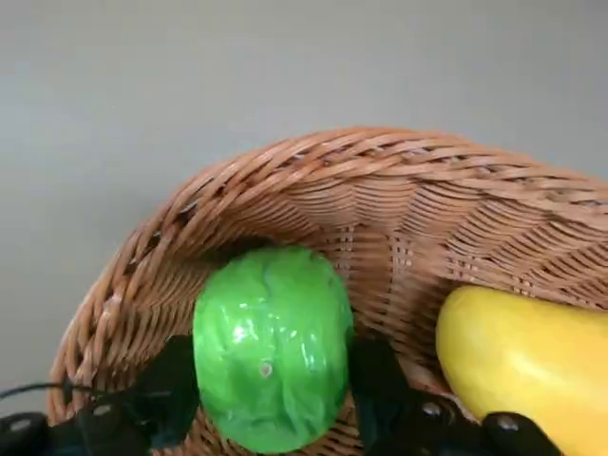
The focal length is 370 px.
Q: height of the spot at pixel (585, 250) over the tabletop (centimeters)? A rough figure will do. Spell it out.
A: Five centimetres.
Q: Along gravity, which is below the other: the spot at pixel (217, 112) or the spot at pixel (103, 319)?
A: The spot at pixel (217, 112).
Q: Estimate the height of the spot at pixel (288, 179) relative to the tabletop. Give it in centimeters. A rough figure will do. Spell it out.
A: Seven centimetres.
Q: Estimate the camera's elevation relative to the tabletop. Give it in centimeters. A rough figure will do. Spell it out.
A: Twenty centimetres.
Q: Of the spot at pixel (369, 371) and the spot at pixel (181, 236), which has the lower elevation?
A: The spot at pixel (181, 236).
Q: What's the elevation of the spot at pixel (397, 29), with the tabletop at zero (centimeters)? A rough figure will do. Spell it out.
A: Zero centimetres.
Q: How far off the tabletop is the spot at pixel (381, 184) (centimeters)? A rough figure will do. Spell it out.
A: Six centimetres.
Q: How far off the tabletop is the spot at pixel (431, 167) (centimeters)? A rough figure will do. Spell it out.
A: Seven centimetres.
